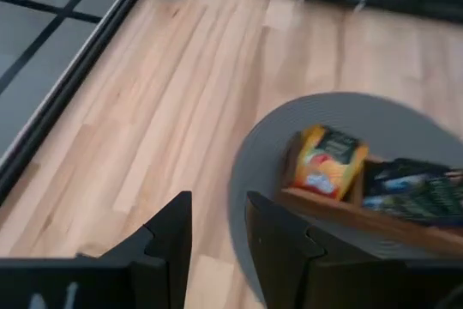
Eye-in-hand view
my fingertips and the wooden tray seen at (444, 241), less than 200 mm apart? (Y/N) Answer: N
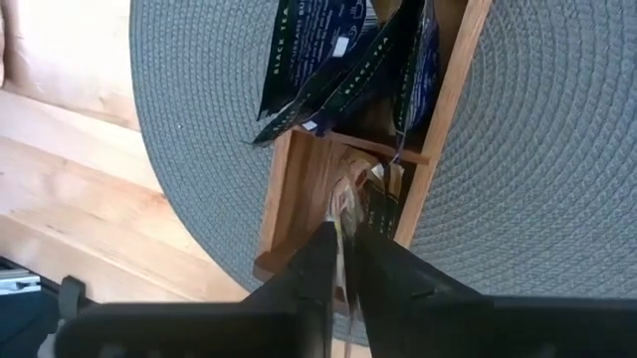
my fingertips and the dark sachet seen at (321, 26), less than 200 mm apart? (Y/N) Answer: Y
